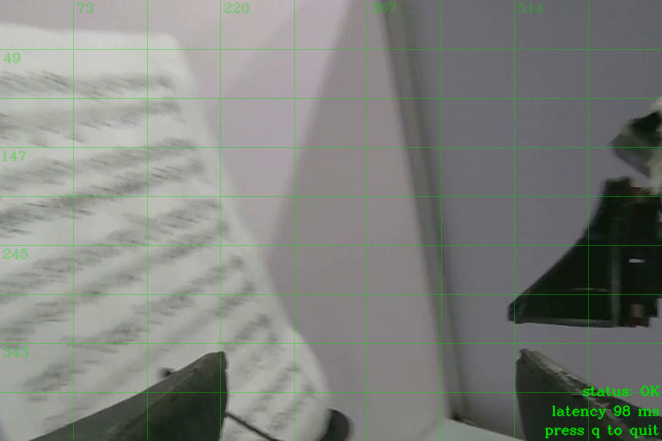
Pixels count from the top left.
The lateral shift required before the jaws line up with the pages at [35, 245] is 15 centimetres left.
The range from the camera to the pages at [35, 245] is 23 centimetres.
